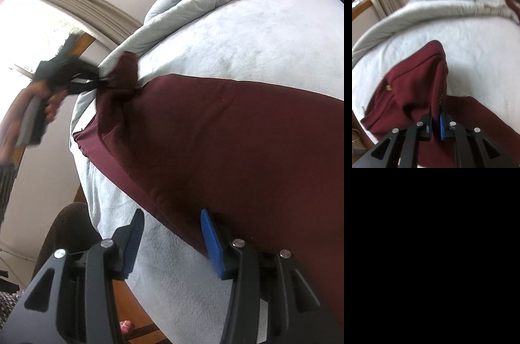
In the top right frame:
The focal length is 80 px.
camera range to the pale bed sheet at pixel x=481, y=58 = 0.238 metres
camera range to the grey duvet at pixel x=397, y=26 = 0.295 metres
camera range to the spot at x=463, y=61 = 0.236 metres
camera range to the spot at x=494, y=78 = 0.208 metres
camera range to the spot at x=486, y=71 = 0.219 metres
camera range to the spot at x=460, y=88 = 0.208 metres
